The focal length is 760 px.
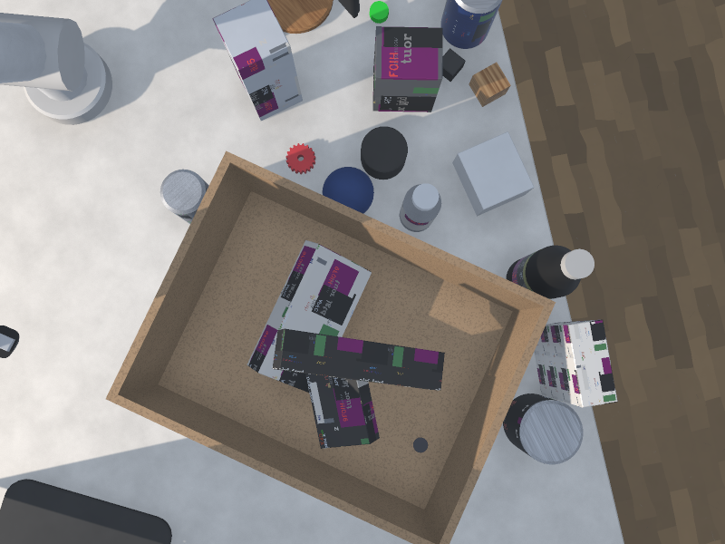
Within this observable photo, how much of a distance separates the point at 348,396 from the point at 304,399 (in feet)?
0.335

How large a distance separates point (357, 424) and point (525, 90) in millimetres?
1200

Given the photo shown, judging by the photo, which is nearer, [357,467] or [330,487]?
[330,487]

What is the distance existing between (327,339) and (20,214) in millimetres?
467

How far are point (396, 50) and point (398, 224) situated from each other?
0.230 meters

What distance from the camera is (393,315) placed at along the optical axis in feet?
3.263

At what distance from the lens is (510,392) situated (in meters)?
0.822

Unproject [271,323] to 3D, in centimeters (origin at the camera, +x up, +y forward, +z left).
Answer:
(-6.3, 93.4, 11.2)

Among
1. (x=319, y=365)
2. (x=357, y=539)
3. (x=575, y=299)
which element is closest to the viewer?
(x=319, y=365)

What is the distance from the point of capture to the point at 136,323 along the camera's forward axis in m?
0.994

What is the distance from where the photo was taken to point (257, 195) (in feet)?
3.302

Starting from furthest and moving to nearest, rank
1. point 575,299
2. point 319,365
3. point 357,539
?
point 575,299 > point 357,539 > point 319,365

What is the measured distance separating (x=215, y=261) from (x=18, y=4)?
1.462ft

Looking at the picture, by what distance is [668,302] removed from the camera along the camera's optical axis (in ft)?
5.917

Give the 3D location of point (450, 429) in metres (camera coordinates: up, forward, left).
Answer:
(-0.204, 0.983, -0.115)

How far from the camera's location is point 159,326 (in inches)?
33.84

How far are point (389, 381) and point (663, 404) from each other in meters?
1.153

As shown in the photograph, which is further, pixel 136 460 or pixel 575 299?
pixel 575 299

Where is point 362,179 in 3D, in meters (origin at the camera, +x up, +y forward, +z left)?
(0.117, 0.953, 0.001)

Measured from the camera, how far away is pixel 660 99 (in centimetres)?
184.5

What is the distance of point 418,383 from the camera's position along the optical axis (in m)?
0.881

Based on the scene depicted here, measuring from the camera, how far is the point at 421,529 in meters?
0.851
